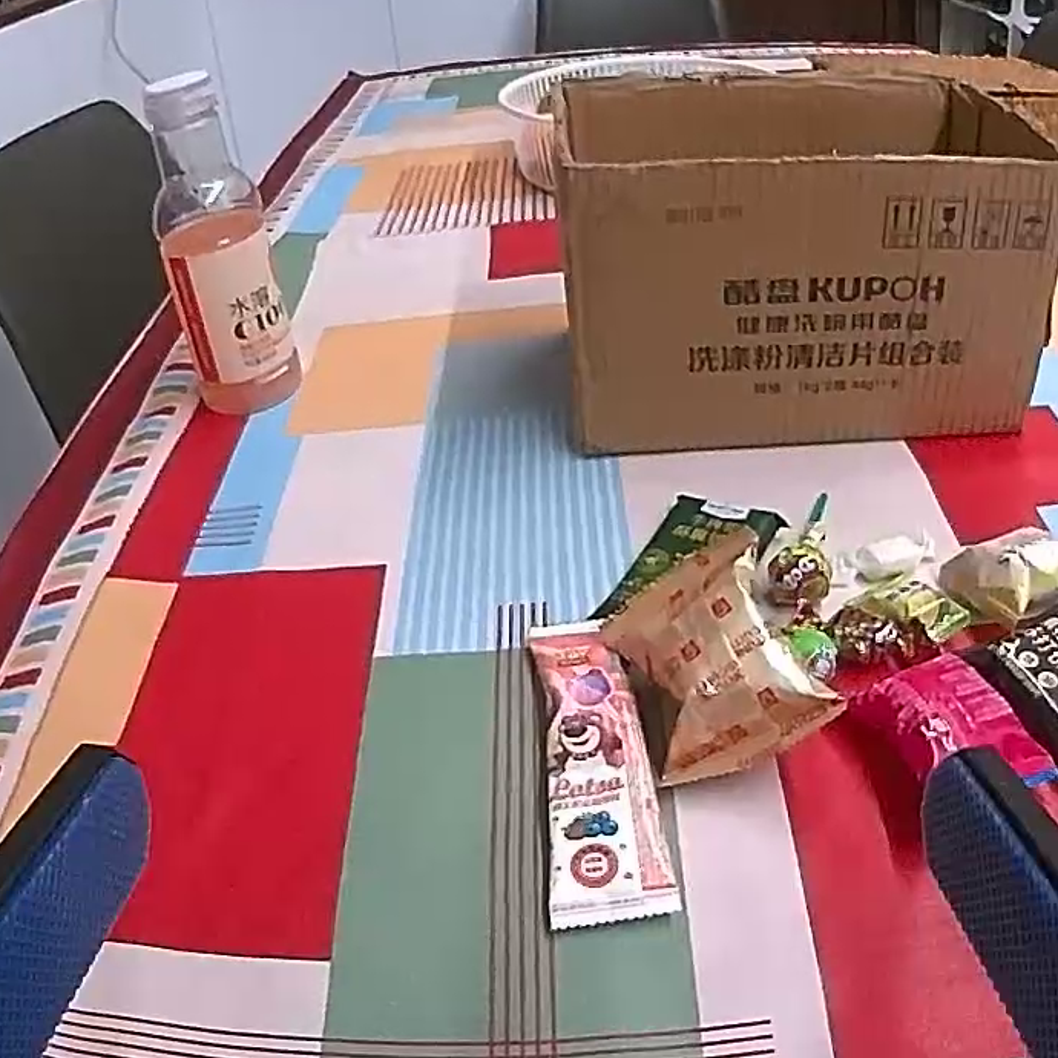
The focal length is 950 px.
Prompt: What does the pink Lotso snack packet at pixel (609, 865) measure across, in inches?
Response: about 1.4 inches

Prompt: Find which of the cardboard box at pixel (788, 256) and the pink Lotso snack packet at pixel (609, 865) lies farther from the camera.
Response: the cardboard box

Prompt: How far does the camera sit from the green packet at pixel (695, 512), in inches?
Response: about 15.8 inches

